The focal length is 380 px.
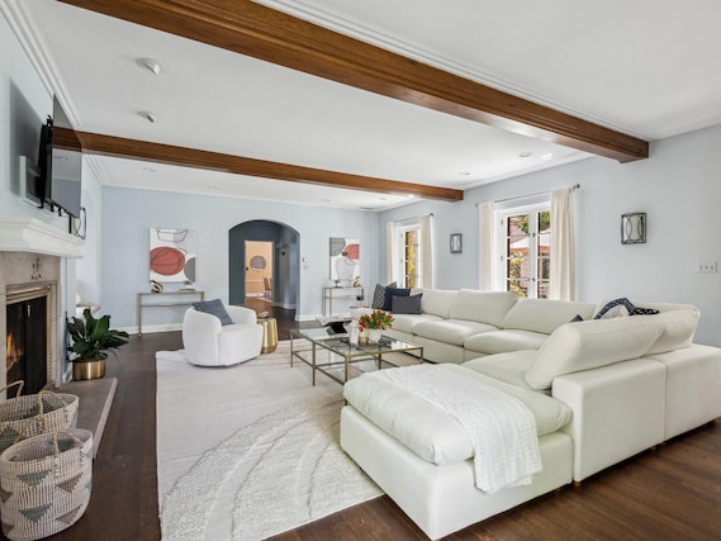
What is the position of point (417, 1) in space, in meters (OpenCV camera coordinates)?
(0.31, -1.45, 2.04)

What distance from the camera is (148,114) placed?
143 inches

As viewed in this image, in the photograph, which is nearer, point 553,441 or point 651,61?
point 553,441

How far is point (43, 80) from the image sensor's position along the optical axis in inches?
112

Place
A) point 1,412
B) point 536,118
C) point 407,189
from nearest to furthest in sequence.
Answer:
point 1,412
point 536,118
point 407,189

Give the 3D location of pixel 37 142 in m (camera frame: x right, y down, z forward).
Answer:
(-2.28, -0.91, 2.77)

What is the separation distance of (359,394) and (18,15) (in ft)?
9.44

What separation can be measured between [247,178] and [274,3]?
4398mm

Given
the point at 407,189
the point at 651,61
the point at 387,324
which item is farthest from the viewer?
the point at 407,189

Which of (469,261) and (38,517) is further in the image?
(469,261)

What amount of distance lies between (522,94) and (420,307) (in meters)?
3.49

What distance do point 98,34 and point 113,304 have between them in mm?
5685

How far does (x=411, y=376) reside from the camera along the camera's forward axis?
7.63 feet

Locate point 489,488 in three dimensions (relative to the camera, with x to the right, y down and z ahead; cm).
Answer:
(57, 95, 165)

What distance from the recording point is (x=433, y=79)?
104 inches

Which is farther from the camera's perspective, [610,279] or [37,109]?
[610,279]

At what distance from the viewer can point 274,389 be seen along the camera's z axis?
368 centimetres

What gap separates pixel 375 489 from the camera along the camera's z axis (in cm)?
201

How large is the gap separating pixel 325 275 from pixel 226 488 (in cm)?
705

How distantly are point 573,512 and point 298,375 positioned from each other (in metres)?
2.89

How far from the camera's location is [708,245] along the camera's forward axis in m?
3.71

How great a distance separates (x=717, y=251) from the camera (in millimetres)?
3655

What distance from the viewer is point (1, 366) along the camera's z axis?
2200 millimetres
